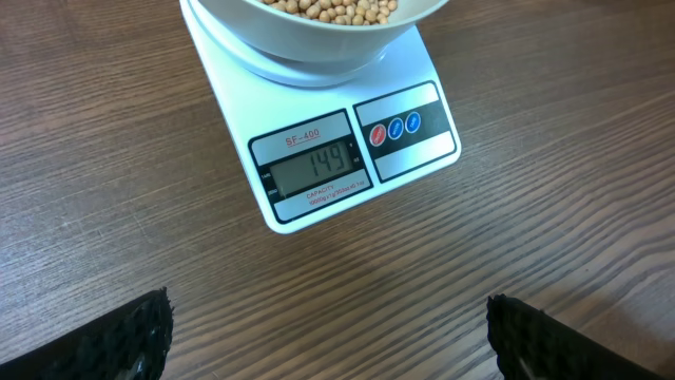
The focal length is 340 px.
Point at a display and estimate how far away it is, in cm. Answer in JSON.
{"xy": [324, 163], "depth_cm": 21.9}
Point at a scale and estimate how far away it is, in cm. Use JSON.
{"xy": [343, 130], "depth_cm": 22.3}
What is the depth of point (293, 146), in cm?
21.3
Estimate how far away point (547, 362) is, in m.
0.07
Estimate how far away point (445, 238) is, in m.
0.25
